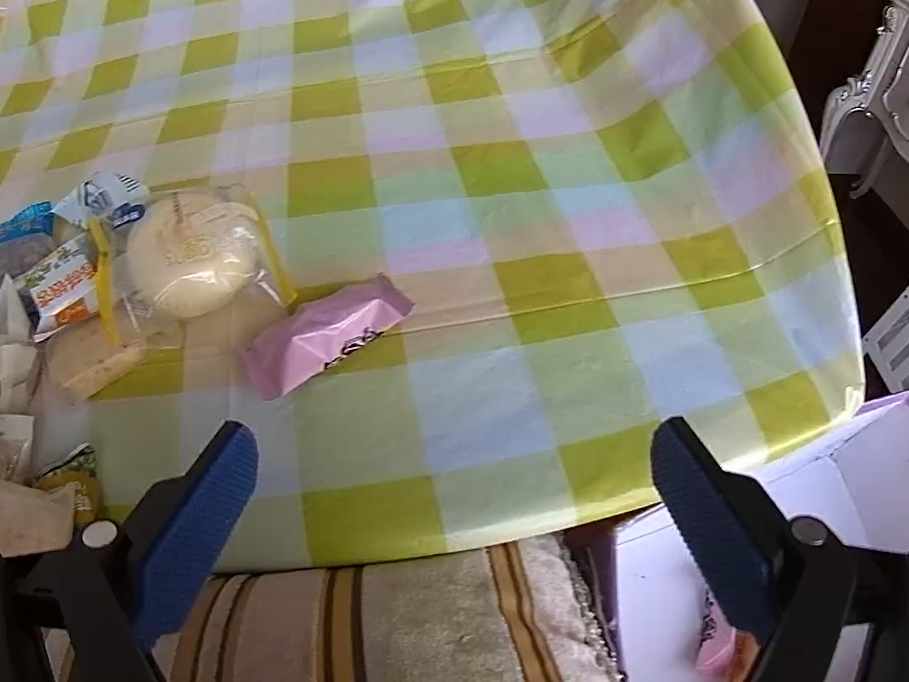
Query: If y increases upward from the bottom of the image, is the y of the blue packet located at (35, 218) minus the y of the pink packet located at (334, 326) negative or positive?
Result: Positive
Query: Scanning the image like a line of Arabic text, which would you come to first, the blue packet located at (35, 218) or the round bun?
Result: The round bun
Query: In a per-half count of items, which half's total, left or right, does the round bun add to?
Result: Left
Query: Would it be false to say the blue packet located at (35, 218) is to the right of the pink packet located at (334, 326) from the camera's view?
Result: Yes
